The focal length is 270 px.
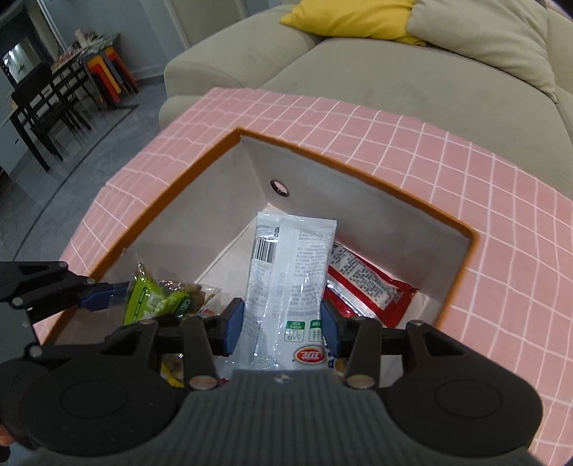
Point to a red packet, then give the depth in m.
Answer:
[369, 284], 0.225 m

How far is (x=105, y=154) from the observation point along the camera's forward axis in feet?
4.681

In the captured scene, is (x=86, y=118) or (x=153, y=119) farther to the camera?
(x=86, y=118)

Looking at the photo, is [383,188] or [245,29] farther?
[245,29]

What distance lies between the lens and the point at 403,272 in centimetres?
22.5

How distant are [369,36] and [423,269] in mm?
680

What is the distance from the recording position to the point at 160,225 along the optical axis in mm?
208

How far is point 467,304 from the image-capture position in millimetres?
212

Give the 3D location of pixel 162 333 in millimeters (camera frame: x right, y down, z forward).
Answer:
(-42, 31, 83)

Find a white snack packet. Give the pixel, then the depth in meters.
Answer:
[290,273], 0.158 meters

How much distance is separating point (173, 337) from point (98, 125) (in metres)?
2.589

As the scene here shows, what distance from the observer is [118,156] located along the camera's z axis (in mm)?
1343

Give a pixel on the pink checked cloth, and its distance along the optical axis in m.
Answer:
[448,167], 0.296 m

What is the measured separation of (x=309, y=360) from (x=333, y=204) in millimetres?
137

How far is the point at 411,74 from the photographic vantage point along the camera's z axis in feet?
1.383

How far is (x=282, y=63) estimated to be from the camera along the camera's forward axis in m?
0.579

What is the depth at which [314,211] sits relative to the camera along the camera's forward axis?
25.8cm

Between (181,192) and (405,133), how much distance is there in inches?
12.47

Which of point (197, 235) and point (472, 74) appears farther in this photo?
point (472, 74)

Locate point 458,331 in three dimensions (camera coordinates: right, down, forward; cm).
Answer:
(16.4, 8.4, 20.3)
